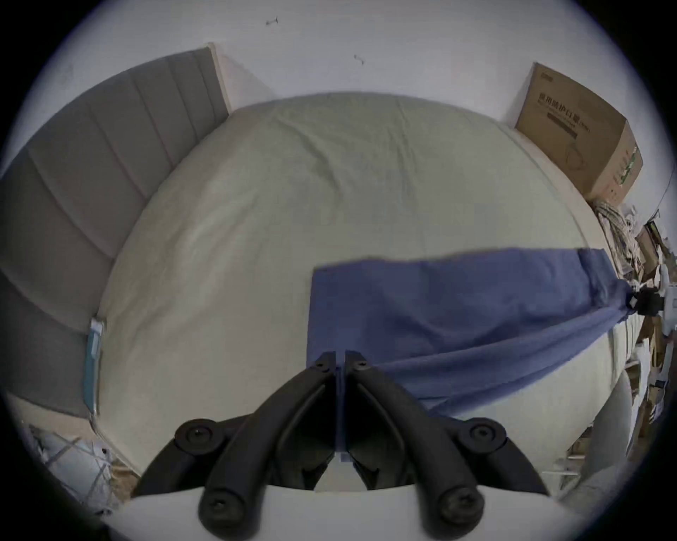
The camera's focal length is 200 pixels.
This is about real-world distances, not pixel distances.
The point at <319, 140> and the point at <401, 362> are 40.9 centimetres apart.
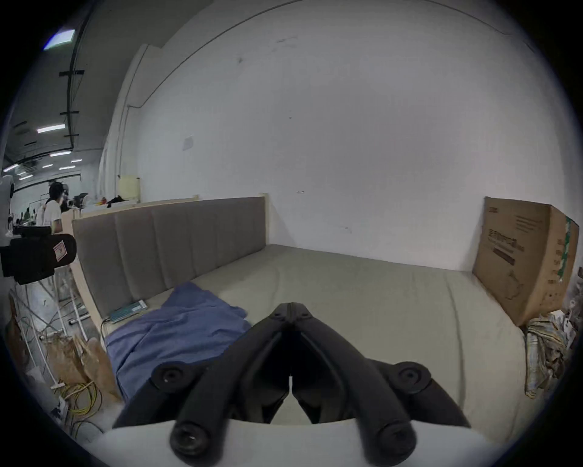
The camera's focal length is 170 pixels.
The point at <212, 302> and the point at <163, 150> are 245.5 centimetres apart.
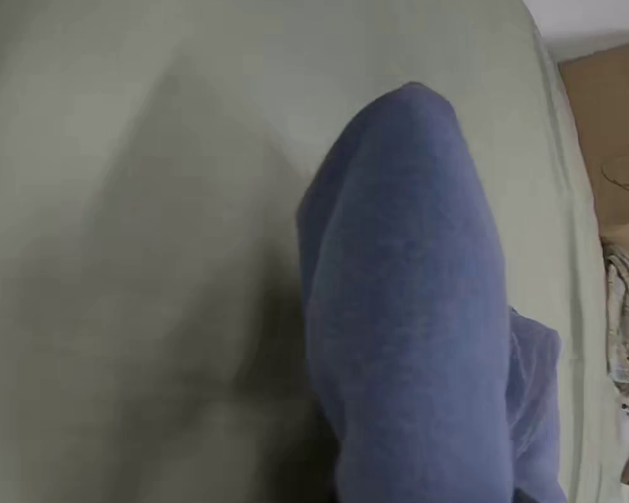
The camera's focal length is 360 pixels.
The point at <485, 52> and the point at <198, 320> are 36.6 centimetres apart.
